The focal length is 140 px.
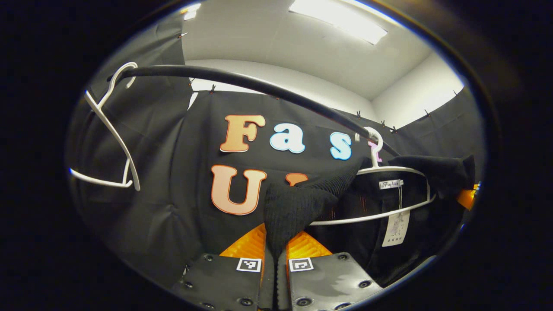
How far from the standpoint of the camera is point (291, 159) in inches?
32.30

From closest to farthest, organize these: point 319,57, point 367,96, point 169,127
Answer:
point 169,127
point 319,57
point 367,96

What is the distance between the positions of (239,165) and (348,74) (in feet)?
6.988

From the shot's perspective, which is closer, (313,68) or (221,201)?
(221,201)

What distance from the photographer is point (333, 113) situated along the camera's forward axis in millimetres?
177

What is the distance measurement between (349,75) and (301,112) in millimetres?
1550

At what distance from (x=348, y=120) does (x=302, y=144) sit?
0.663 m

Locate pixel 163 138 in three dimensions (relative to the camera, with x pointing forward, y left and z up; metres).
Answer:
(0.624, 0.682, 0.133)

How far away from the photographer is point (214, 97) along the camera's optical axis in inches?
36.89

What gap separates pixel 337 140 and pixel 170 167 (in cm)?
110.5

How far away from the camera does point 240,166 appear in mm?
782

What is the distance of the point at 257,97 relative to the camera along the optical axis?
965mm

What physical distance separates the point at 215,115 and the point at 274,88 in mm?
876

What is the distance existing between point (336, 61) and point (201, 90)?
1789mm

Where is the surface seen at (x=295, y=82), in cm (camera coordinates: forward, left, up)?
(150.7, -24.7, 110.0)

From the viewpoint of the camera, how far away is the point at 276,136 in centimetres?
85.9

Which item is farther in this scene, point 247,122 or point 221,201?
point 247,122

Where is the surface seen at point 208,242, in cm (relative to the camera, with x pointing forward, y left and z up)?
(63.6, 42.6, -59.9)

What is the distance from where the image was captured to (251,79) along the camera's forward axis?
134 mm

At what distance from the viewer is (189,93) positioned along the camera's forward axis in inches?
32.30

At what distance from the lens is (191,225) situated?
0.645 metres

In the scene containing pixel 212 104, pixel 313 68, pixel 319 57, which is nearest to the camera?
pixel 212 104

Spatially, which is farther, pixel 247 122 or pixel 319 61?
pixel 319 61
